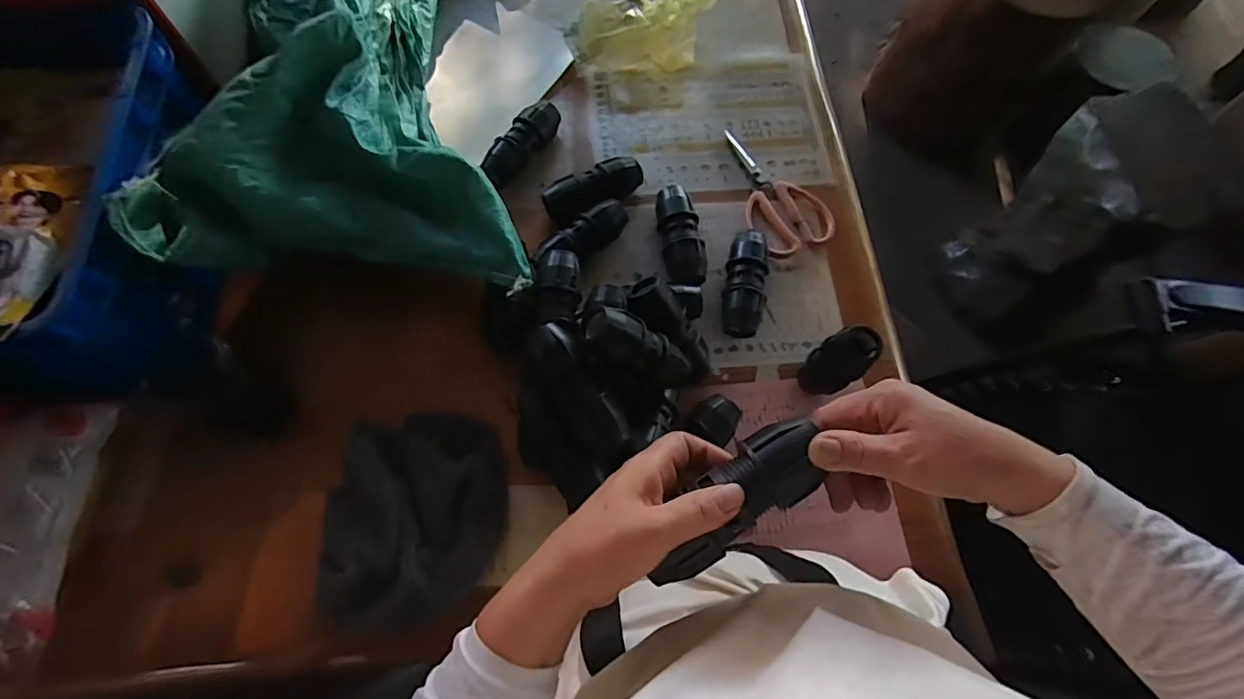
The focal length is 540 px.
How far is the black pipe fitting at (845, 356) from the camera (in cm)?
53.4
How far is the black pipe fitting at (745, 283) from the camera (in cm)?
58.9
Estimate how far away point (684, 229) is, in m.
0.582
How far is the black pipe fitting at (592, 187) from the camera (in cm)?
61.9
